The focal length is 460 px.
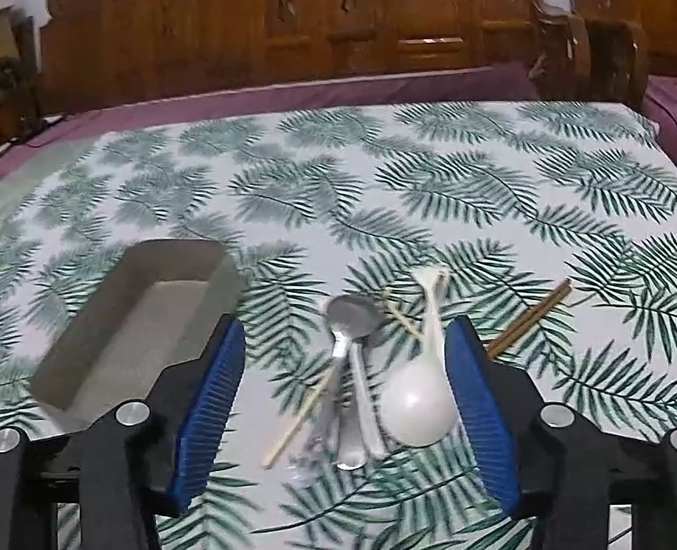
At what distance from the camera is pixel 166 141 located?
2.680 ft

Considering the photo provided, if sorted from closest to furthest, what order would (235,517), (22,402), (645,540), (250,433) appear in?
1. (645,540)
2. (235,517)
3. (250,433)
4. (22,402)

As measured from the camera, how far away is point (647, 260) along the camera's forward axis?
1.224ft

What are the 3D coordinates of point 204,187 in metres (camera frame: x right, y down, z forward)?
(-0.195, -0.124, 0.633)

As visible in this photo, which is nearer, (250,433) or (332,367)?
(250,433)

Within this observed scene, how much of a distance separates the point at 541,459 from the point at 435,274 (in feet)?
1.013

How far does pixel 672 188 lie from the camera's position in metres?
0.449

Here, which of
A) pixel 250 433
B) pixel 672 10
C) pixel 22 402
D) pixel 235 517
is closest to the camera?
pixel 235 517

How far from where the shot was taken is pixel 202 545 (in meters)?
0.248

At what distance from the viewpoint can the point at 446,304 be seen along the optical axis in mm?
387

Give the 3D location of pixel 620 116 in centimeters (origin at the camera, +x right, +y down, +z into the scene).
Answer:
(47.7, -25.2, 62.4)

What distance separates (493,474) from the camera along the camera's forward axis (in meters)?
0.080

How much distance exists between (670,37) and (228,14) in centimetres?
151.1

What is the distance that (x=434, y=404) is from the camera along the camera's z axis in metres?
0.290

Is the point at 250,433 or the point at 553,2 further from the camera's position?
the point at 553,2

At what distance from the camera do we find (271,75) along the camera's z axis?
1.428 meters

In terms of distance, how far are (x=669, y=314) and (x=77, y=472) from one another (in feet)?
1.370

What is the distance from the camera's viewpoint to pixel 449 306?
384 mm

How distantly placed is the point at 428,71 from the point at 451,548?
133.9cm

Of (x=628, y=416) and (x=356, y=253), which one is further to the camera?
(x=356, y=253)

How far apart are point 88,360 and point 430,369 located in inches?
11.81

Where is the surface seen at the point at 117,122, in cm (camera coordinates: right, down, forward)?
(-80.2, -52.8, 143.3)

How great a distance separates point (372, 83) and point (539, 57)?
1.632ft
